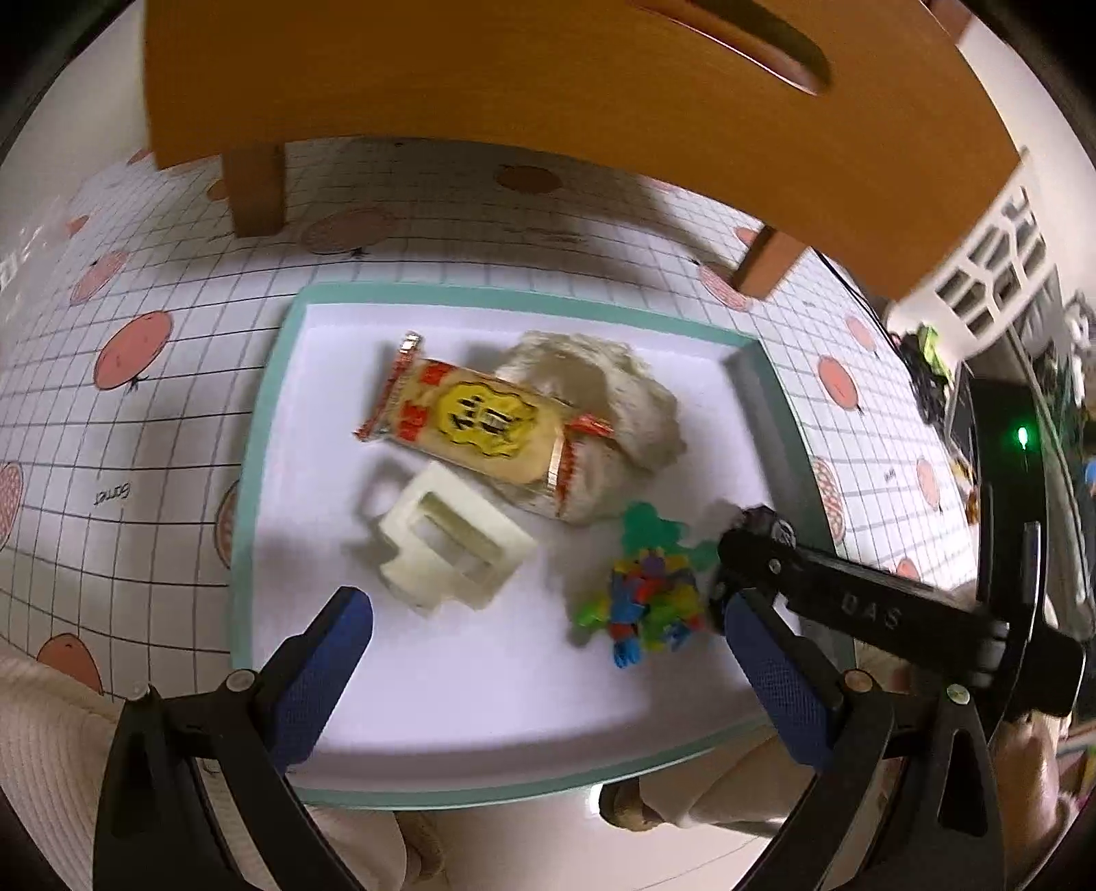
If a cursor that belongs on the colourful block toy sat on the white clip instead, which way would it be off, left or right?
Left
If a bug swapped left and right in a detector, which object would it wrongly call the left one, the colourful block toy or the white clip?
The colourful block toy
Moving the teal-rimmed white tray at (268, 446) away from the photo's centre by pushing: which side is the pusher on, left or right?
Right
